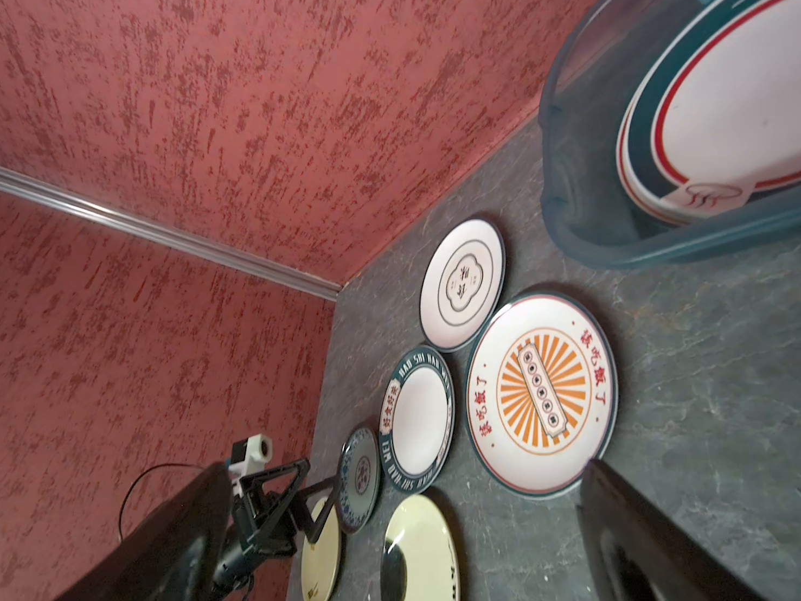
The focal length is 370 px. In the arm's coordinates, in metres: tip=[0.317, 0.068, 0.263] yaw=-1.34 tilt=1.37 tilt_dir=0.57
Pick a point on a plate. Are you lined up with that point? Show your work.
Plate: at (542, 370)
Spot straight below the gripper: (791, 546)
Offset right in the picture ≈ -0.116 m
Offset up in the picture ≈ 0.148 m
Picture right, in the arm's axes = (cos(yaw), sin(yaw)) = (cos(-1.34), sin(-1.34)) = (0.229, -0.973)
Picture up, in the arm's axes = (-sin(yaw), cos(yaw)) = (0.973, 0.229)
Move = offset right * picture right + offset up * picture up = -0.116 * (0.229, -0.973) + 0.148 * (0.973, 0.229) = (0.117, 0.147) m
Goal = tip + move = (0.317, 0.068) + (0.117, 0.147) = (0.434, 0.215) m
Distance to move = sqrt(0.117^2 + 0.147^2) = 0.188 m
Lined up (within 0.02 m)? 0.188 >= 0.02, so no
